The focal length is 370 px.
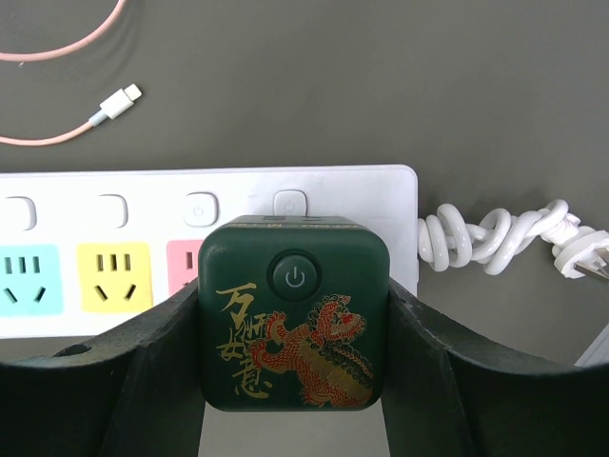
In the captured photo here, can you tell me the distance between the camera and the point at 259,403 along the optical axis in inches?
4.37

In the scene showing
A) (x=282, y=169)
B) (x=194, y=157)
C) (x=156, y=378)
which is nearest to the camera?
(x=156, y=378)

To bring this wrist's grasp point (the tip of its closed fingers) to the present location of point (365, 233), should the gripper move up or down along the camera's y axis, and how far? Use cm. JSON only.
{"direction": "up", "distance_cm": 2.0}

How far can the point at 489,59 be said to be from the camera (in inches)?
7.86

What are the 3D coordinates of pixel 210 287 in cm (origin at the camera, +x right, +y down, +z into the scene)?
(-2.7, 1.6, 10.8)

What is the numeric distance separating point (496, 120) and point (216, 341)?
186mm

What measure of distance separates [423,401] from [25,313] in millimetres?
181

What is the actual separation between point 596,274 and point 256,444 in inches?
8.40

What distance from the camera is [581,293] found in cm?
21.6

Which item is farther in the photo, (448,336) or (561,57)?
(561,57)

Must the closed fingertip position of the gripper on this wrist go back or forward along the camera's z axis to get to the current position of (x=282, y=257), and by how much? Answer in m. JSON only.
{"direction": "back", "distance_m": 0.041}

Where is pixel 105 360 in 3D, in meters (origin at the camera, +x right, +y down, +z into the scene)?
(-0.035, 0.023, 0.065)

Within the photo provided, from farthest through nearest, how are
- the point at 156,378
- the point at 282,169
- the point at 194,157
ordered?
1. the point at 194,157
2. the point at 282,169
3. the point at 156,378

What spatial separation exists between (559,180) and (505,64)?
2.82 inches

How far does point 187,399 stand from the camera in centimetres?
10.6

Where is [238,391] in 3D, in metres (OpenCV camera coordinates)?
(-0.020, 0.048, 0.110)

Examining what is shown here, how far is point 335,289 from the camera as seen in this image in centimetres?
11.0

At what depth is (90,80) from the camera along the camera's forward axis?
191mm

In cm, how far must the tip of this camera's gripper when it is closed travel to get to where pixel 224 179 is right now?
6.2

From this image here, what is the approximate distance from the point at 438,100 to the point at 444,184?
45 millimetres

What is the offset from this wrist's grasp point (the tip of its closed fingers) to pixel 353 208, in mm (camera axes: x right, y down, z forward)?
(27, -32, 31)

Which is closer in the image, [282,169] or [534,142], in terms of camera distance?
[282,169]

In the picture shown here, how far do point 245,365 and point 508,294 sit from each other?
171 millimetres

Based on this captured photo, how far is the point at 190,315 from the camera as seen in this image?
0.108 metres

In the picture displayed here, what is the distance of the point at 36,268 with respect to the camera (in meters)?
0.171

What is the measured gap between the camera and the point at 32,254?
0.170 metres
